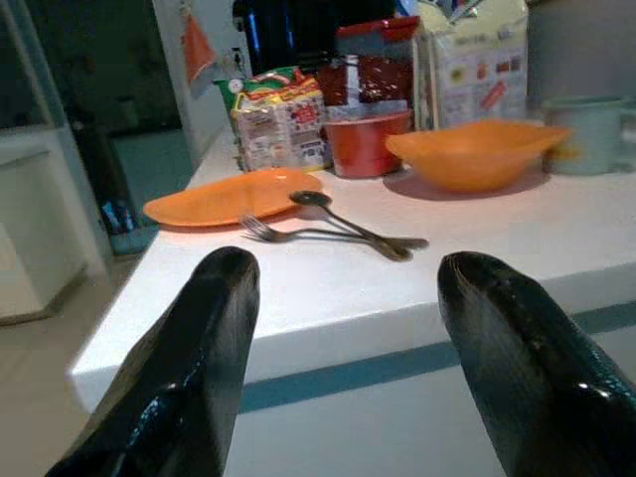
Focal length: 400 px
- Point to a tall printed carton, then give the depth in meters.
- <476, 62>, 0.523 m
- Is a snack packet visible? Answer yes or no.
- Yes.
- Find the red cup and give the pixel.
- <367, 145>
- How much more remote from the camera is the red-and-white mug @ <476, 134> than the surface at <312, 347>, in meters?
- I can't answer that: there isn't a red-and-white mug in the photo.
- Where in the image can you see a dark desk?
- I can't find the dark desk in this picture.
